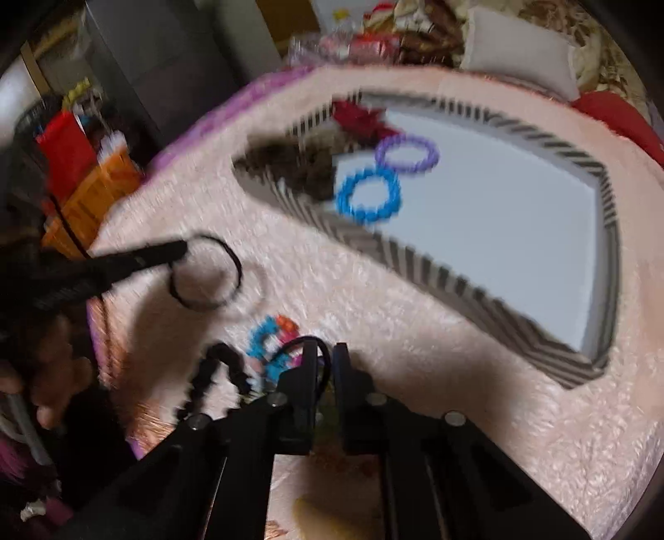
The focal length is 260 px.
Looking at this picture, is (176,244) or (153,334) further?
(153,334)

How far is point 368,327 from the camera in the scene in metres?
0.146

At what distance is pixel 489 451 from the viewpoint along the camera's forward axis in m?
0.047

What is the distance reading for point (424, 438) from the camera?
0.200 feet

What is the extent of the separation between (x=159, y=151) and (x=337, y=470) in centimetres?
151.5

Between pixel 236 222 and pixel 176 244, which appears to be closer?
pixel 176 244

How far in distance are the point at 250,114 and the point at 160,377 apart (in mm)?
537

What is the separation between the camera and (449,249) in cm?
15.5

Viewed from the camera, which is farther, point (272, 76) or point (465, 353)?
point (272, 76)

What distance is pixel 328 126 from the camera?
0.915ft

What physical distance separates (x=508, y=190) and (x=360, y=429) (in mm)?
217

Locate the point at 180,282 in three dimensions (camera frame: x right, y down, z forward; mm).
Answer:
(-135, -2, 219)

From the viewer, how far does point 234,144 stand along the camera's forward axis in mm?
378

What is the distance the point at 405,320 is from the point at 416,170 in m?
0.140

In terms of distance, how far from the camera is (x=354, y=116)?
0.747 feet

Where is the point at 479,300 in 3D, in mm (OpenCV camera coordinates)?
(75, 8, 103)

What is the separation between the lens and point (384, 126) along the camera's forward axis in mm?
237
